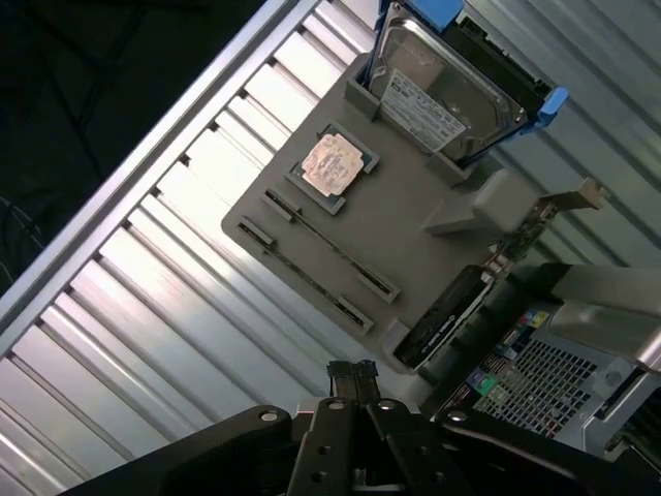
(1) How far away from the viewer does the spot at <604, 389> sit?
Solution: 22.3 cm
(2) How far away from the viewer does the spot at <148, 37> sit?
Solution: 115.3 cm
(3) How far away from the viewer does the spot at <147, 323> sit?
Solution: 37.1 cm
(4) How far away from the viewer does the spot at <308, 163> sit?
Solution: 35.0 cm
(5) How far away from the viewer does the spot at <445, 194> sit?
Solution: 36.5 cm
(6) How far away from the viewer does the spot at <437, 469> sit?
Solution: 7.7 cm
